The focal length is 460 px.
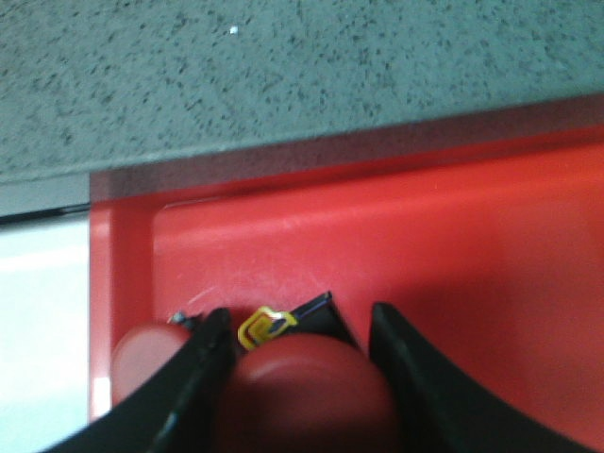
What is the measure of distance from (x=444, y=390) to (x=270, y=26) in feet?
0.55

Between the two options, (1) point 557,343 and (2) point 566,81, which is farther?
(1) point 557,343

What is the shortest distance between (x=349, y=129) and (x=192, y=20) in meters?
0.09

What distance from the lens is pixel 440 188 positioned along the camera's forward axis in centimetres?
25.9

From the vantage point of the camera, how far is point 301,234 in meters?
0.26

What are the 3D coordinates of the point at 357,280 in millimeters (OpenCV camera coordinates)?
(29, 35, 253)

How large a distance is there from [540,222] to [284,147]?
0.15 metres

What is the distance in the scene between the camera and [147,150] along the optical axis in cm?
18.8

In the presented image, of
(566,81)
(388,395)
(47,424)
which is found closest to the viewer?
(388,395)

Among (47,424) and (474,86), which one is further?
(47,424)

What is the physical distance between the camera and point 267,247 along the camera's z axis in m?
0.26

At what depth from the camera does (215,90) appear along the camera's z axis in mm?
192

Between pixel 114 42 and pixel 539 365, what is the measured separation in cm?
25.3

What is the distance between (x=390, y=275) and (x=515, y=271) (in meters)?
0.07

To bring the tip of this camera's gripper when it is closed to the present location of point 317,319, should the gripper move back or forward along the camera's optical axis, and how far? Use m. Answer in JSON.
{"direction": "forward", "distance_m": 0.023}

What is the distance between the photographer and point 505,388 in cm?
23.4

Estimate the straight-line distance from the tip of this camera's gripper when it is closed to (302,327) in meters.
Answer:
0.02

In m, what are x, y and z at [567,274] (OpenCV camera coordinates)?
(0.137, 0.030, 0.243)

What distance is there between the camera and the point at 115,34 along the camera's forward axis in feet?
0.67

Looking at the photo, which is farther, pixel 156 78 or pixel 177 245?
pixel 177 245

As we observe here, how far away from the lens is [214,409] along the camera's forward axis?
89mm

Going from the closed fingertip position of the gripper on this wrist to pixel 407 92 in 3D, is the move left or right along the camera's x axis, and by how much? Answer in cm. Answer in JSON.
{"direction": "right", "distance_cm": 4.0}

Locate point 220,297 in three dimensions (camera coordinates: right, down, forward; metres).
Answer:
(-0.048, 0.046, 0.261)

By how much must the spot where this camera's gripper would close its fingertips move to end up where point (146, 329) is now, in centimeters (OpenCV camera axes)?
(-6.6, 1.5, 7.3)

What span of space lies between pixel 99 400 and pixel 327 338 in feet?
0.61

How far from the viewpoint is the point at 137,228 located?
273 millimetres

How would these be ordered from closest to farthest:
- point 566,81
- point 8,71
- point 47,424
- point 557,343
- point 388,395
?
point 388,395
point 566,81
point 8,71
point 557,343
point 47,424
